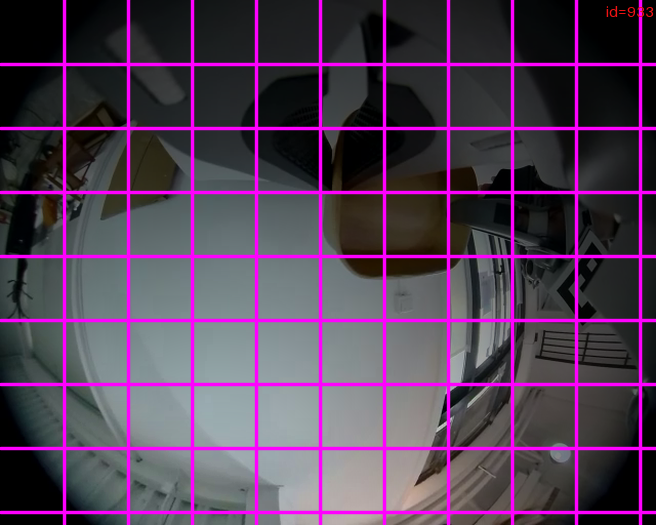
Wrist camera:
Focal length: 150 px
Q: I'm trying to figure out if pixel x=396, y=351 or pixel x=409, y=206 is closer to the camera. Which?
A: pixel x=409, y=206
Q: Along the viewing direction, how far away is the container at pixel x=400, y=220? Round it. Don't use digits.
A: fifteen centimetres
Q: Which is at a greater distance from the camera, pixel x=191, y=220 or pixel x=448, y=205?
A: pixel x=191, y=220
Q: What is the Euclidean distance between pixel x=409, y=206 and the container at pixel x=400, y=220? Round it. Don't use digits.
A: two centimetres
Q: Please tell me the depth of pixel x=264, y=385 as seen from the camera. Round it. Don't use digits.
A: fifty centimetres
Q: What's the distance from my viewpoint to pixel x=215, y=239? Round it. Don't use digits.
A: fifty-two centimetres
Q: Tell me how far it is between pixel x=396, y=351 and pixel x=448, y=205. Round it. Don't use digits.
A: seventy centimetres
